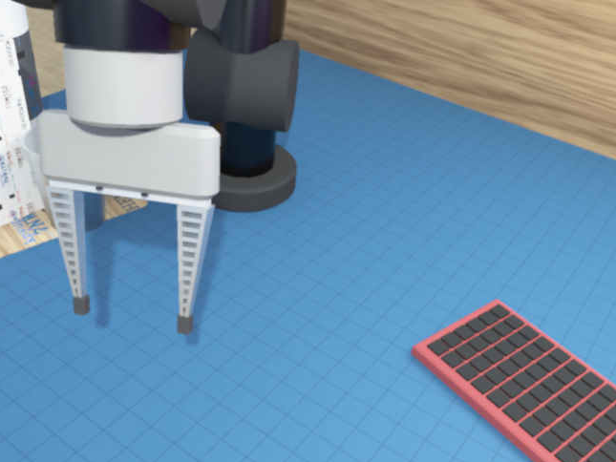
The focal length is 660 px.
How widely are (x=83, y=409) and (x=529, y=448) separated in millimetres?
388

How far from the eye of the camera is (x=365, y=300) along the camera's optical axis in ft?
2.364

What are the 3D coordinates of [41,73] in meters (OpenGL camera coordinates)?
(-1.026, 0.605, -2.575)

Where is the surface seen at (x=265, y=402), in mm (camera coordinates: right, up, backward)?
(-38, -155, -598)

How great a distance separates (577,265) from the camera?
0.800 m

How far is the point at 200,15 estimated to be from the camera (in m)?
0.391

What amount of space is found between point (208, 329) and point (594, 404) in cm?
37.4

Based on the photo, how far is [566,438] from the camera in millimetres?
569

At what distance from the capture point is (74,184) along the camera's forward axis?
1.526ft

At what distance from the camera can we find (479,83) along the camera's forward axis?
1112mm

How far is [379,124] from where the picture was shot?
3.498 ft

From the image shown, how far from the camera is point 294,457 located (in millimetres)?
553

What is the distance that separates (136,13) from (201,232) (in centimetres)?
14.3

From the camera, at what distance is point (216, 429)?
571 millimetres

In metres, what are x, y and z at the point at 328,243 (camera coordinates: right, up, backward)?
(0.024, -0.016, -0.798)
